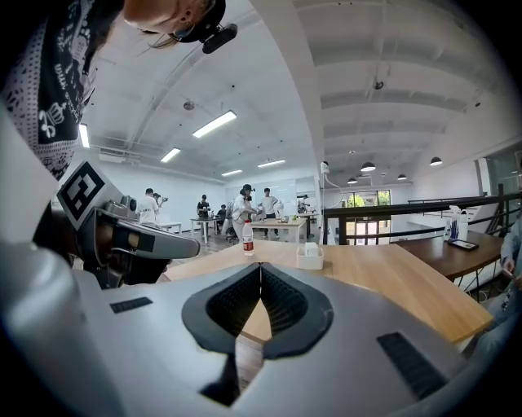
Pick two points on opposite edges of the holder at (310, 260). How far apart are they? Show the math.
Actual size ~ 11.8 cm
Opposite edges: (296, 258), (323, 259)
Size in the image = sqrt((323 - 296)**2 + (259 - 258)**2) = 27 px
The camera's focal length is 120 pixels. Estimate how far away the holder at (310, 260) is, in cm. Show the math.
Depth = focal length * actual size / size in the image = 120 * 11.8 / 27 = 52.4 cm
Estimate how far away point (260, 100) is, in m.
2.472
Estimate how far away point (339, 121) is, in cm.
287.0
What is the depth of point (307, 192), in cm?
512.3
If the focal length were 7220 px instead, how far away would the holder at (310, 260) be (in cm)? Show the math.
Depth = focal length * actual size / size in the image = 7220 * 11.8 / 27 = 3155.4 cm
